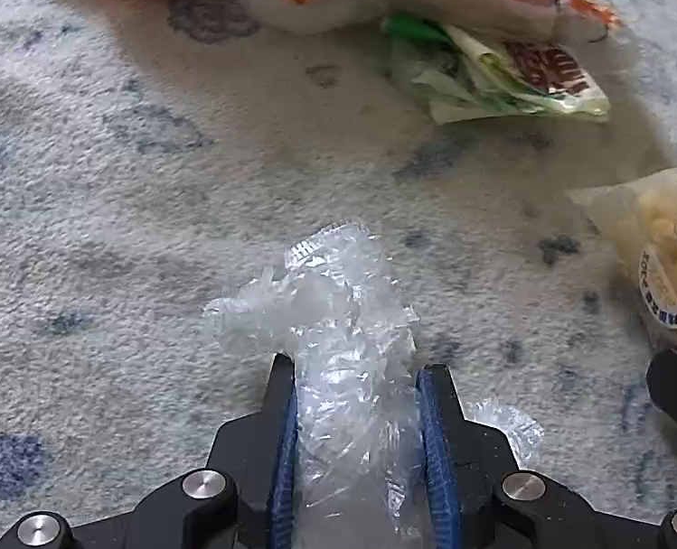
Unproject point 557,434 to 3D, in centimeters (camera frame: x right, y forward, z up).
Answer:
(6.6, 15.7, -5.0)

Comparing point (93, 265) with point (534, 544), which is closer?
point (534, 544)

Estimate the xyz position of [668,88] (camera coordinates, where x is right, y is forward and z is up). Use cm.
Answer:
(18.3, 26.0, 10.1)

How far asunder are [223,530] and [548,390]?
0.399ft

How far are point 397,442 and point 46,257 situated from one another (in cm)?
11.6

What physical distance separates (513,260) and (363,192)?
2.20 inches

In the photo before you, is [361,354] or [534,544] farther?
[361,354]

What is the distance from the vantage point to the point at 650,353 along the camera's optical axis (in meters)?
0.177

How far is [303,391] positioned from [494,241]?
0.105m

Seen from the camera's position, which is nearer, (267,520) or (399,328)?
(267,520)

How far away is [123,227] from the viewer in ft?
0.529

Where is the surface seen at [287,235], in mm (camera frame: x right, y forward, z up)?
(-16, 171, 12)

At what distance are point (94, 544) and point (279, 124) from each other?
6.07 inches

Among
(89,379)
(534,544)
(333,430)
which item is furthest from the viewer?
(89,379)

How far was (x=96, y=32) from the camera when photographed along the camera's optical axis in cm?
19.5

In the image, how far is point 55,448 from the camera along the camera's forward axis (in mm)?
128

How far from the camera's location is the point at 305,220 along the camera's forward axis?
6.89 inches

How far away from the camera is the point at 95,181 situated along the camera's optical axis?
16.6 cm

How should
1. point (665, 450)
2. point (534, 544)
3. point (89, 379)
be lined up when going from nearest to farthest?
1. point (534, 544)
2. point (89, 379)
3. point (665, 450)

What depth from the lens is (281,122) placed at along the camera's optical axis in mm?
192

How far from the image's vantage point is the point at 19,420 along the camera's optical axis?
5.07 inches

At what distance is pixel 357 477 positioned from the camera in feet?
0.315

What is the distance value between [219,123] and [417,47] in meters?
0.078
